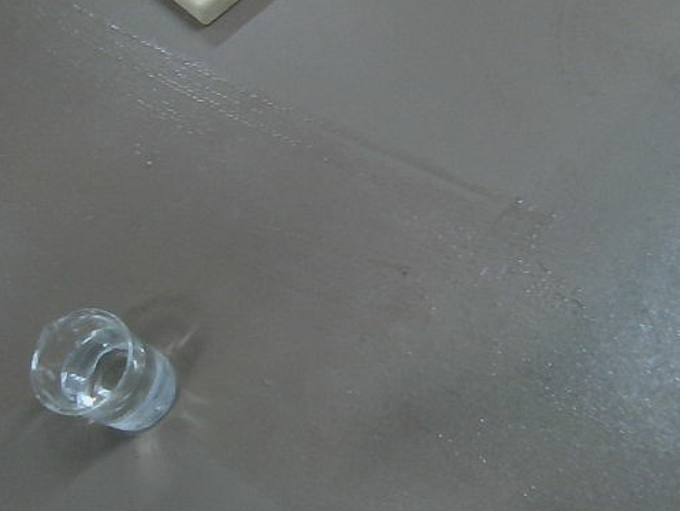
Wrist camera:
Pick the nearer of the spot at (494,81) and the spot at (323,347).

the spot at (323,347)

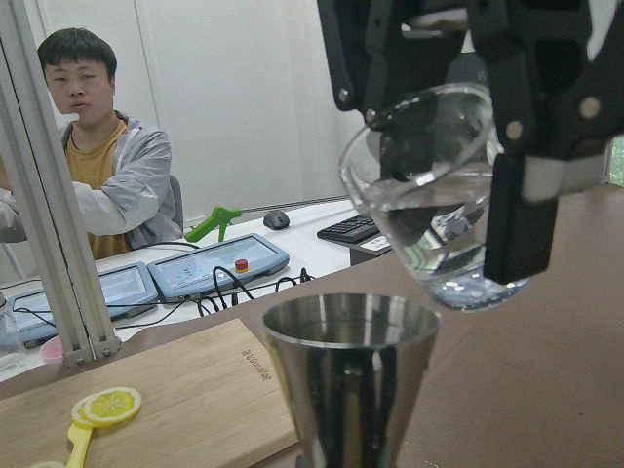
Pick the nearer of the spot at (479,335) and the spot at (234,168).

the spot at (479,335)

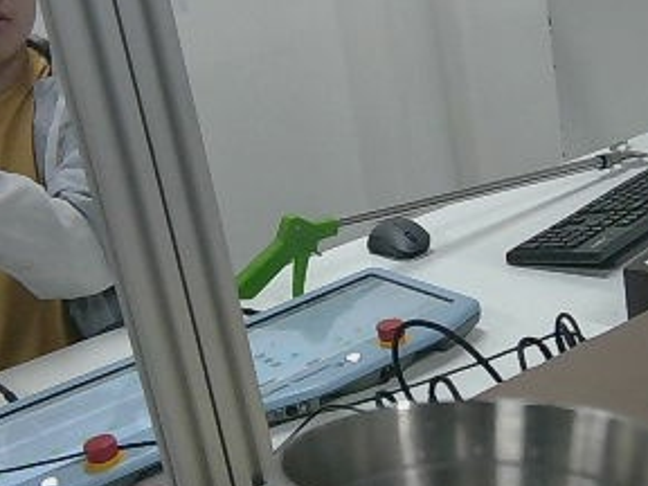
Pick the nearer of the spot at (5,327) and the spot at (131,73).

the spot at (131,73)

